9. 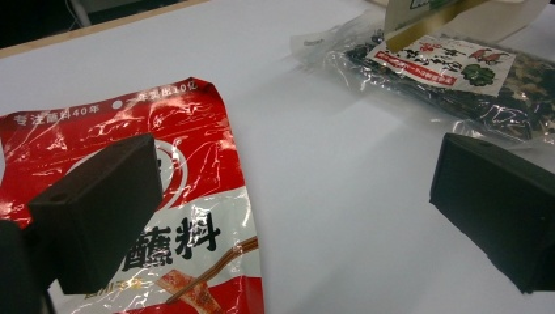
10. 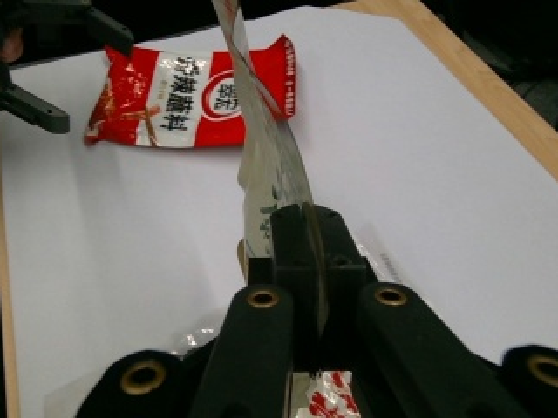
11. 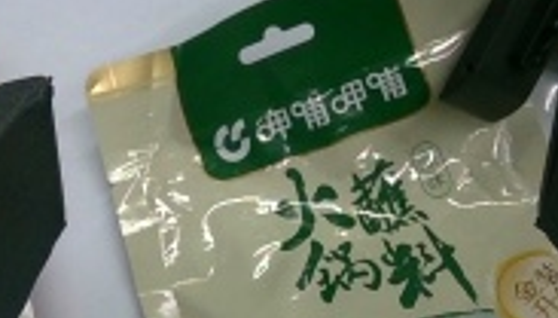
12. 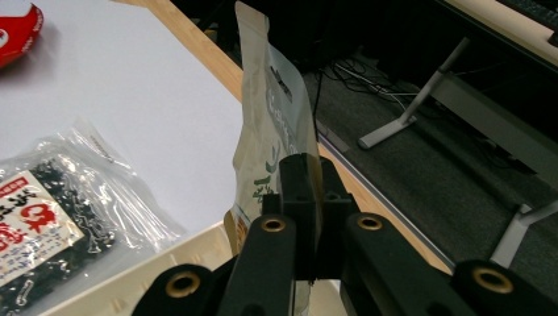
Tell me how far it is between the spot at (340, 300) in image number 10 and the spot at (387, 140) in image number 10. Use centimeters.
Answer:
I get 34.9 cm.
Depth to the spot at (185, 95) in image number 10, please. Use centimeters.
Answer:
It's about 40.9 cm away.
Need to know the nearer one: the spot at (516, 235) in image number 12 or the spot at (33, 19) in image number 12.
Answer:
Looks like the spot at (33, 19) in image number 12.
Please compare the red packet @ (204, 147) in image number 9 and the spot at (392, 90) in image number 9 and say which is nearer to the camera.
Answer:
The red packet @ (204, 147) in image number 9 is nearer.
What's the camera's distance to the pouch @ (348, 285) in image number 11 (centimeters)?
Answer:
Roughly 18.1 cm from the viewpoint.
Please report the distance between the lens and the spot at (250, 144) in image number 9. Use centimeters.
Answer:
It's about 23.0 cm away.
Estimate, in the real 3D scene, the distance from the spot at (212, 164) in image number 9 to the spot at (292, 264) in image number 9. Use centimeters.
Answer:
8.4 cm
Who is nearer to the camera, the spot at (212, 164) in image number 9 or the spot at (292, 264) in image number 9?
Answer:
It's the spot at (292, 264) in image number 9.
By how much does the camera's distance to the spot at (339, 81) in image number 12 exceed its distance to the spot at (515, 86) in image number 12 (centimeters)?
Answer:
The spot at (339, 81) in image number 12 sits 50.5 cm further back.
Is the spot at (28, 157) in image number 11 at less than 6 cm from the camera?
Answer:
No
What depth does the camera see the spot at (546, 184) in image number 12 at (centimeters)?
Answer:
It's roughly 172.9 cm from the lens.
